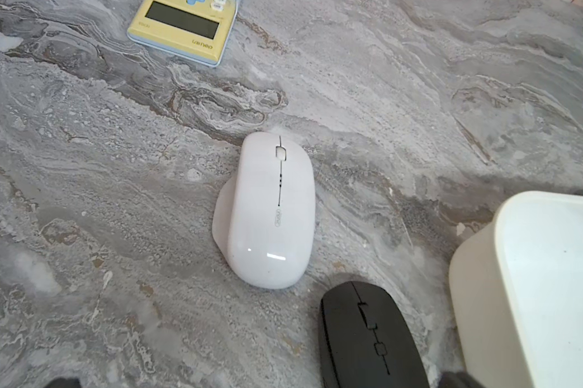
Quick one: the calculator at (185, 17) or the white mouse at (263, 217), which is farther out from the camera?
The calculator
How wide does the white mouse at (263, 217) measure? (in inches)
2.7 in
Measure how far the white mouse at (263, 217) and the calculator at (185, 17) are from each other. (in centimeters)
18.7 cm
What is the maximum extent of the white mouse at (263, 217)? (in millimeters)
102 mm
